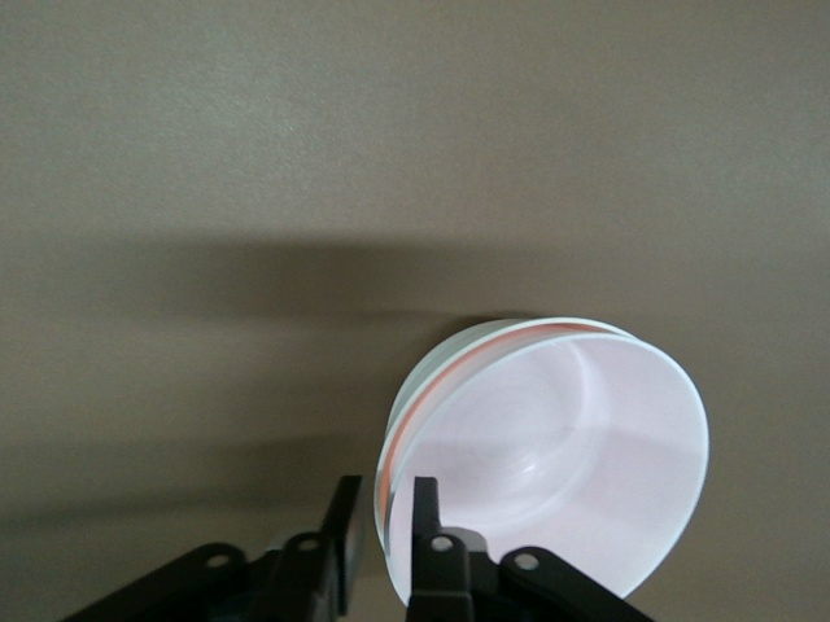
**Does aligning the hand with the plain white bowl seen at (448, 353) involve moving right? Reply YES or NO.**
YES

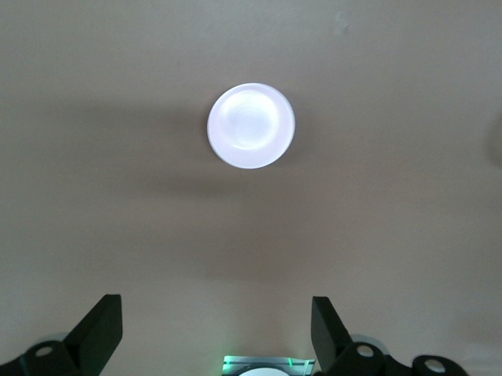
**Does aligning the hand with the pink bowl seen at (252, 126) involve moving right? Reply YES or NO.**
YES

